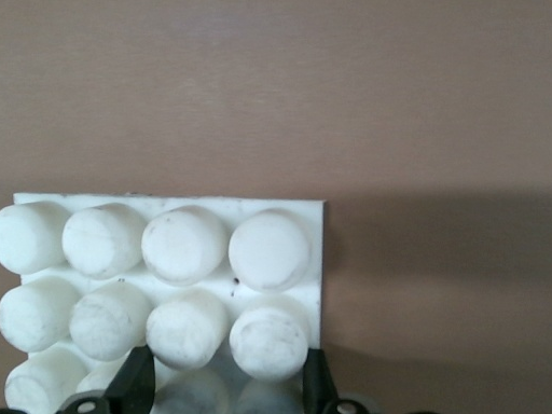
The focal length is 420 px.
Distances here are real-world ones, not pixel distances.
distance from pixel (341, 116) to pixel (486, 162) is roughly 2.0 inches
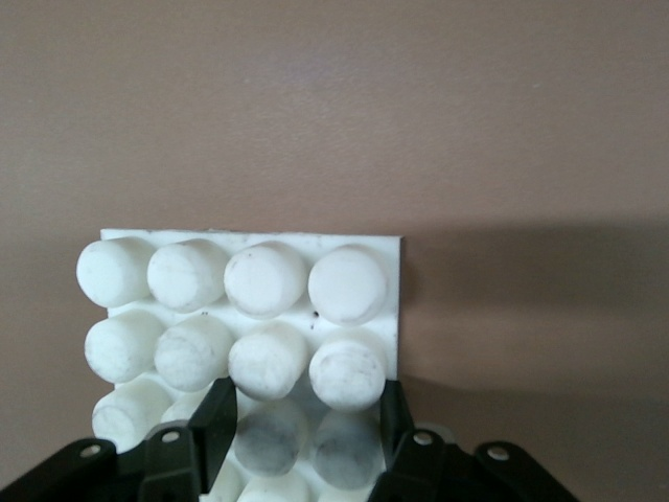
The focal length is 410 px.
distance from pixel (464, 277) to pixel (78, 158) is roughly 7.0 inches
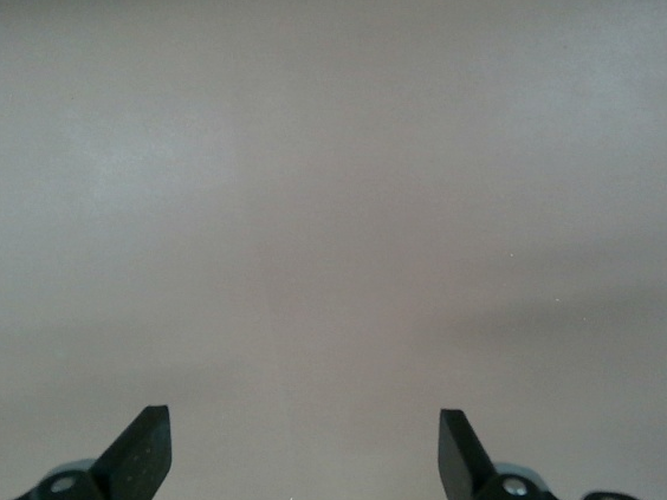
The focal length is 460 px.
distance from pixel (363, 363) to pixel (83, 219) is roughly 15.4 inches
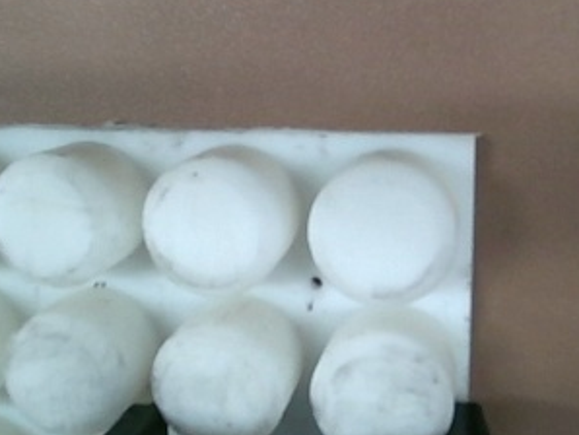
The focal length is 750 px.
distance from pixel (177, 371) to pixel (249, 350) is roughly 0.6 inches
